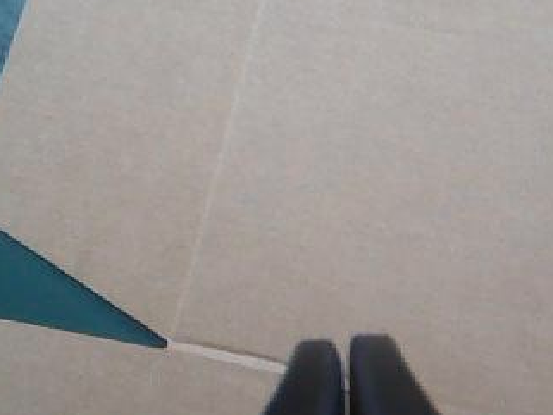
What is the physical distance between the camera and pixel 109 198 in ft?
1.07

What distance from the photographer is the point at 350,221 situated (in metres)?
0.31

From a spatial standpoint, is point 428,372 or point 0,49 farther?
point 0,49

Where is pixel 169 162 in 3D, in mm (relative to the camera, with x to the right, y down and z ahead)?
(-40, -17, 325)

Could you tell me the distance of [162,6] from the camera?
34.2 cm

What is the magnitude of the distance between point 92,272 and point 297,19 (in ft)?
0.41

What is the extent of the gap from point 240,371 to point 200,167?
7.7 centimetres

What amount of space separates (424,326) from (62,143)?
154mm

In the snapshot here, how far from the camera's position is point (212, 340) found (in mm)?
306

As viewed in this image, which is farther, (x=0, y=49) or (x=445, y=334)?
(x=0, y=49)

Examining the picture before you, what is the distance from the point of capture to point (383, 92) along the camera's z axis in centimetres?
31.7

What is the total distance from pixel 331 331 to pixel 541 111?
0.11m

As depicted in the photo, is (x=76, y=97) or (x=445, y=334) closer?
(x=445, y=334)

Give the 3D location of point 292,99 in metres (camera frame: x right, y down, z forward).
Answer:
(0.006, -0.041, 0.323)

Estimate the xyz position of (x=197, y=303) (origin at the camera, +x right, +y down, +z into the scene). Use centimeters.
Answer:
(-2.8, 3.5, 31.0)

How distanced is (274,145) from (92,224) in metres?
0.07

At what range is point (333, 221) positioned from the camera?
30.8cm

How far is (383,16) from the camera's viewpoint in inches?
12.77

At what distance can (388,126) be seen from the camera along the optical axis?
31.4 centimetres

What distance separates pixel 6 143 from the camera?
0.34 m

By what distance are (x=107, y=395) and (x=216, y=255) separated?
0.06 metres
